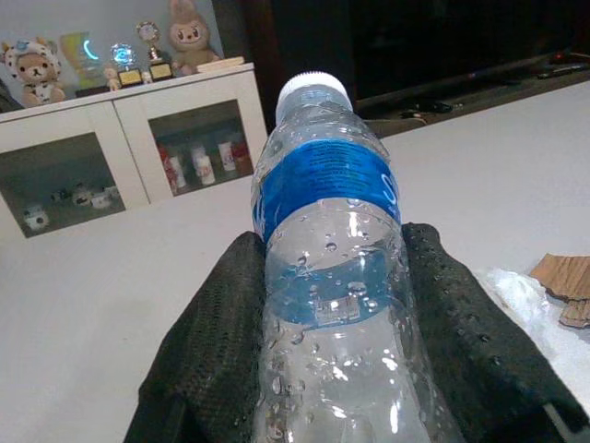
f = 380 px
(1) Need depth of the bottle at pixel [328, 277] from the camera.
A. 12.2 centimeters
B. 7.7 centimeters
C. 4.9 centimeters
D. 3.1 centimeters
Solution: B. 7.7 centimeters
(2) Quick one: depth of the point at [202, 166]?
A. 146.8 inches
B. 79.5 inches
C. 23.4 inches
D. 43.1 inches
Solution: D. 43.1 inches
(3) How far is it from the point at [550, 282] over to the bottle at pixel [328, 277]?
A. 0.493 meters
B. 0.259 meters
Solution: B. 0.259 meters
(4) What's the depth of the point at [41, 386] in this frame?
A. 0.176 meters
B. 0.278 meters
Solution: B. 0.278 meters
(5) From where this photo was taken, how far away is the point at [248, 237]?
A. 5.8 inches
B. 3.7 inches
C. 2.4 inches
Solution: B. 3.7 inches
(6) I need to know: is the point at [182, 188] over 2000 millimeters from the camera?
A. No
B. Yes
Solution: A. No
